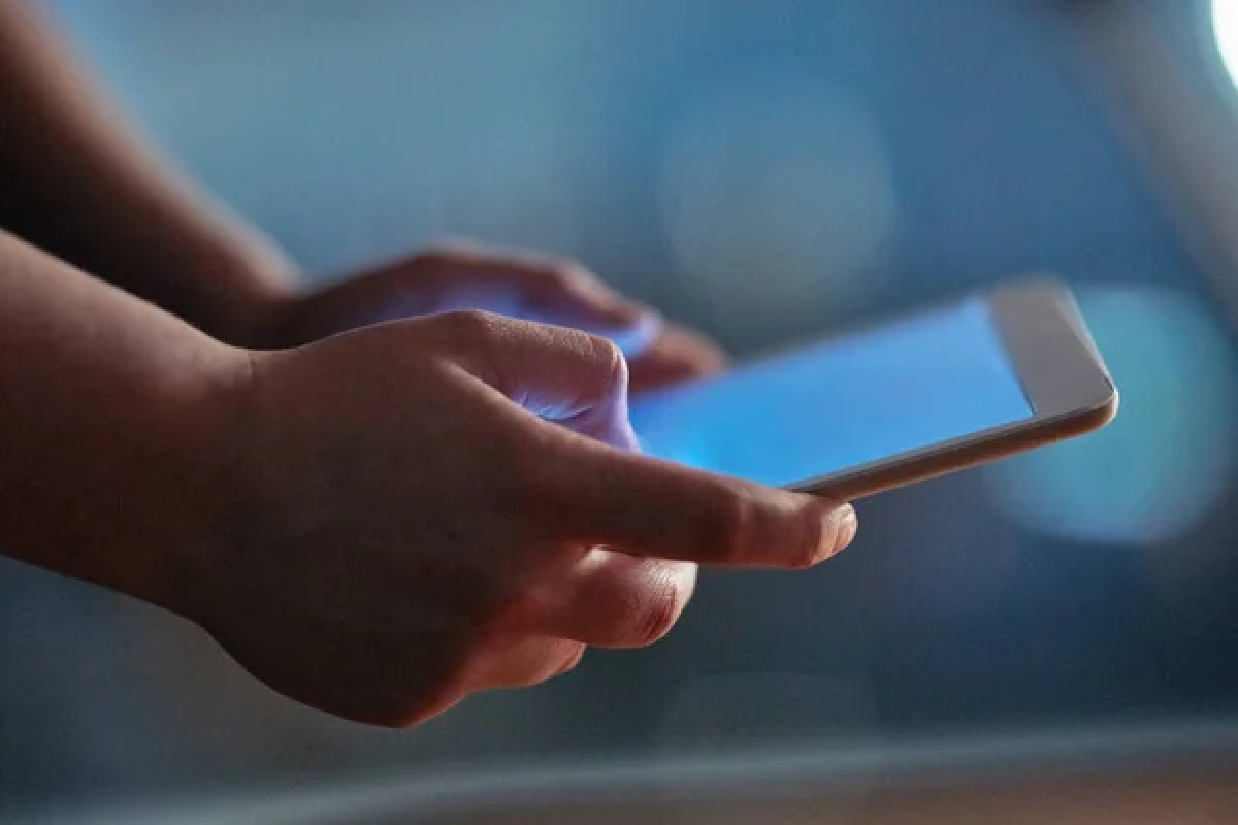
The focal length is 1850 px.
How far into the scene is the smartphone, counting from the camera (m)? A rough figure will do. 0.43m.
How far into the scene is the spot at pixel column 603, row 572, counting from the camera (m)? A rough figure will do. 0.37m.
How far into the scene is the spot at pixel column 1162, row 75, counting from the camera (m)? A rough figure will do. 0.47m.
